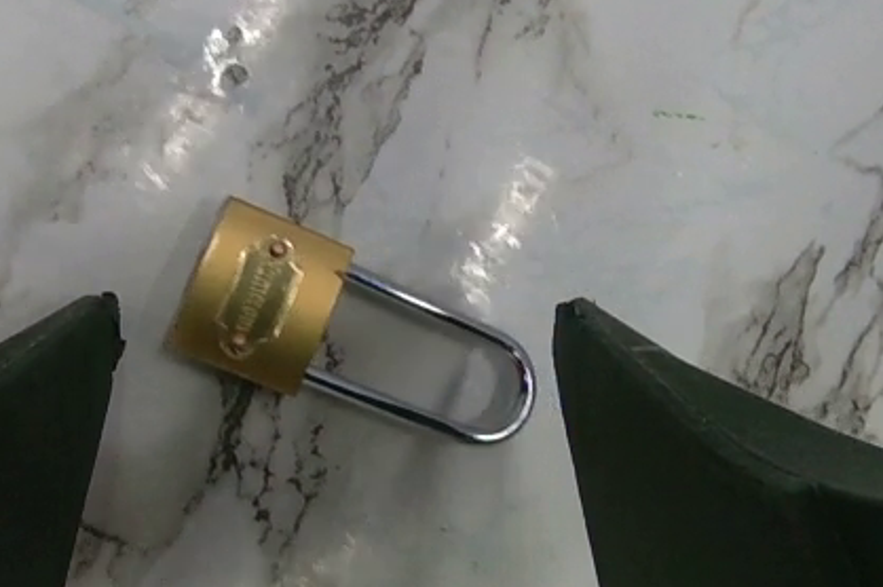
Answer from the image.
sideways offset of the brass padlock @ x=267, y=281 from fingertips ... left: 1.2 centimetres
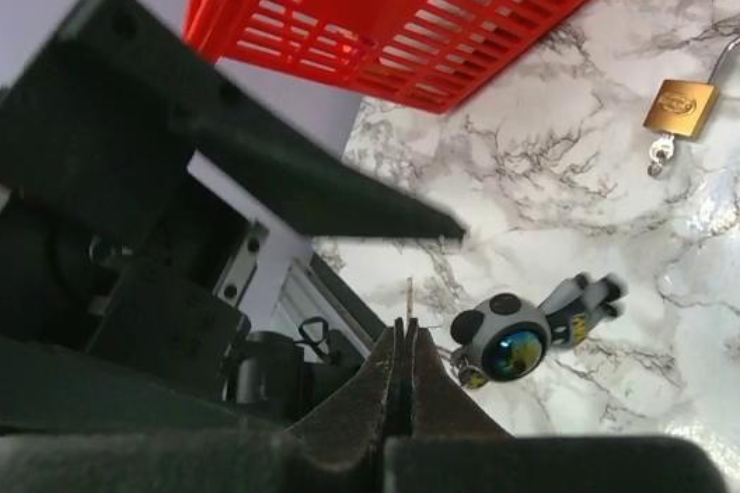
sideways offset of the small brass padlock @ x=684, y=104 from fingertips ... right: 15.7 centimetres
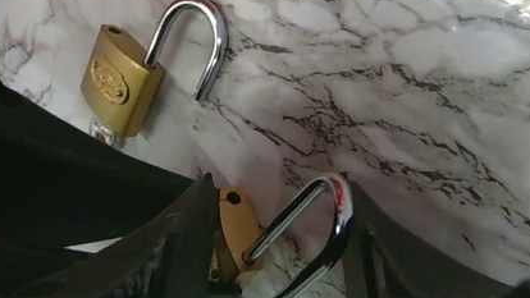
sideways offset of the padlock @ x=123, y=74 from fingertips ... left: 6.1 centimetres
